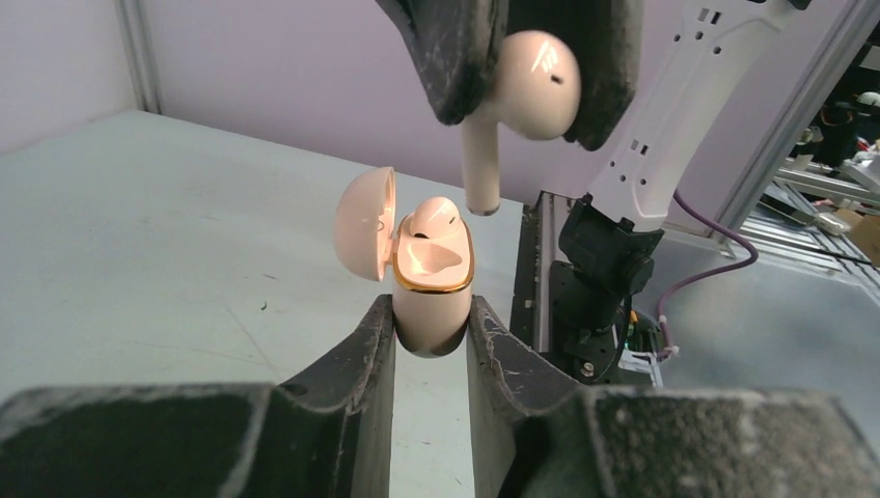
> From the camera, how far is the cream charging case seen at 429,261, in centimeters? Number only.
12.3
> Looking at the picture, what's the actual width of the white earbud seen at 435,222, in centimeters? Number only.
1.4
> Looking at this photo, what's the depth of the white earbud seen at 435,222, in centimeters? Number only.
13.0
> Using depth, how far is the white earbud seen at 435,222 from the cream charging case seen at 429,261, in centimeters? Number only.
1.3
